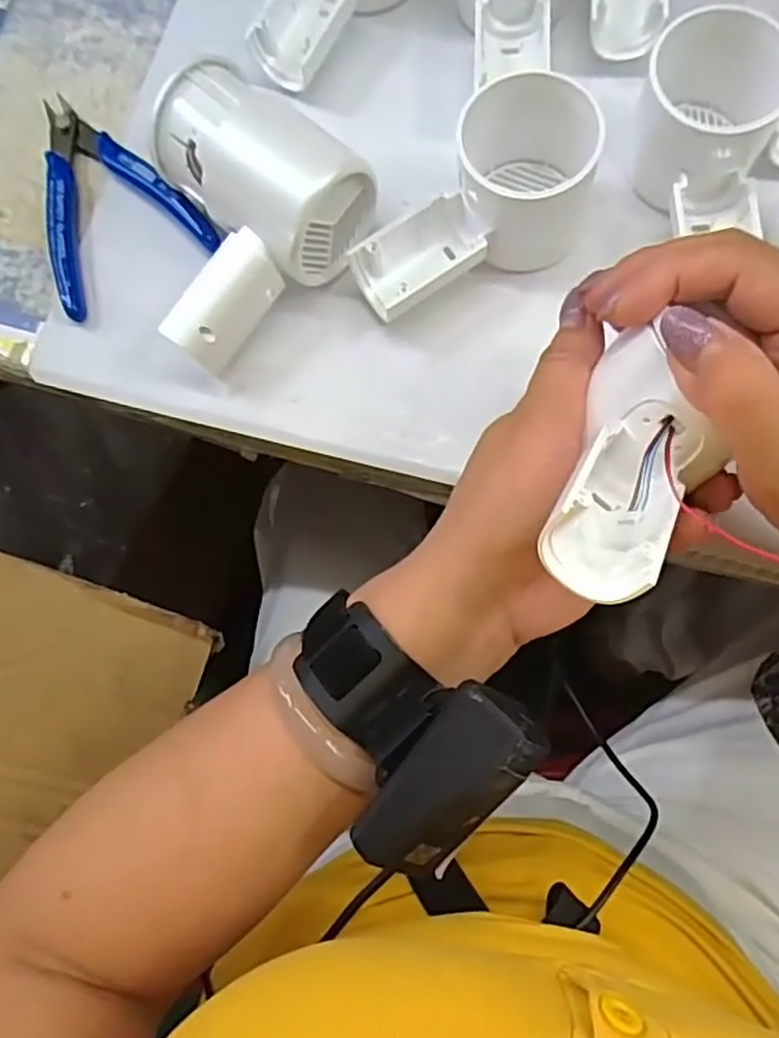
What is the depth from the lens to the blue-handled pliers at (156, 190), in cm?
35.2
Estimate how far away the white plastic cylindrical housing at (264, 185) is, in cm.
32.0
